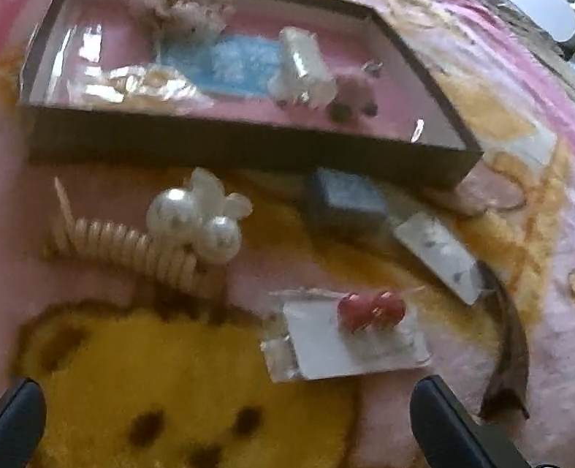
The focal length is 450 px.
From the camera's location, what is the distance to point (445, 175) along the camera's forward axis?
1.018ft

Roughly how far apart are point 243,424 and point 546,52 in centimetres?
108.5

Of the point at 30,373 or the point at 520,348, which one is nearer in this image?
the point at 30,373

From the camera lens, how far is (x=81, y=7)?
32.2cm

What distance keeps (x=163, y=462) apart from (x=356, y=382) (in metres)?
0.089

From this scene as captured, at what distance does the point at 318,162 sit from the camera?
268 millimetres

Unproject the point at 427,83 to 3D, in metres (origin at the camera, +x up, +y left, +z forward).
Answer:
(0.128, -0.122, 0.359)

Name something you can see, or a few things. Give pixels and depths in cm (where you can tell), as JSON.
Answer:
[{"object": "brown oval clip", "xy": [506, 371], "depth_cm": 20.5}, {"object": "pearl hair clip", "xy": [199, 222], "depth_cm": 19.2}, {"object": "small blue box", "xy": [346, 202], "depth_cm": 23.3}, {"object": "white card", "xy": [326, 345], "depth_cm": 19.0}, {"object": "cream comb clip", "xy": [123, 244], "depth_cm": 18.3}, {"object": "clear packet", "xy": [437, 250]}]

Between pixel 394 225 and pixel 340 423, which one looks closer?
pixel 340 423

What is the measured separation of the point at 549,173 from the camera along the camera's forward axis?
43.1 cm

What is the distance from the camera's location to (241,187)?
0.248m

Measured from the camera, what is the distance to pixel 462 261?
26.2cm

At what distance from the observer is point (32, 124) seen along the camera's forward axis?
196 mm

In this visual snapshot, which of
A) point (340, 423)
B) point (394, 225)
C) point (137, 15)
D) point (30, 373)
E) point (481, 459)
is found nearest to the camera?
point (481, 459)

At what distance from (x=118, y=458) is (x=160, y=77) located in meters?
0.218

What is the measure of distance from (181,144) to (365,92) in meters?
0.151

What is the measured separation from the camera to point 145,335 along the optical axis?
0.565 feet

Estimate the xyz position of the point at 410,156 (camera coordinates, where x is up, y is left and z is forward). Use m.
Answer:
(0.050, -0.081, 0.282)
